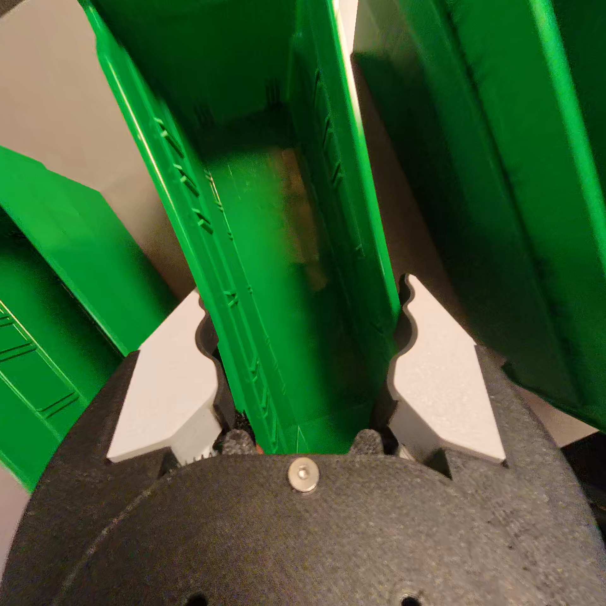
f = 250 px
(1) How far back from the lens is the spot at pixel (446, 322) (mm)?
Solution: 95mm.
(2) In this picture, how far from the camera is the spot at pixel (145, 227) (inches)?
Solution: 8.7in.
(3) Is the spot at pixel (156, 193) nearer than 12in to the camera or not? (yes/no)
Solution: Yes.
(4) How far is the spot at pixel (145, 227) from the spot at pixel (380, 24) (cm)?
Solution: 21.8cm.
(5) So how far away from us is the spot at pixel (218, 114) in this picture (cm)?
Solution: 17.4cm.
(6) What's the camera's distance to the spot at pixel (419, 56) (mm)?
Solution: 130mm.
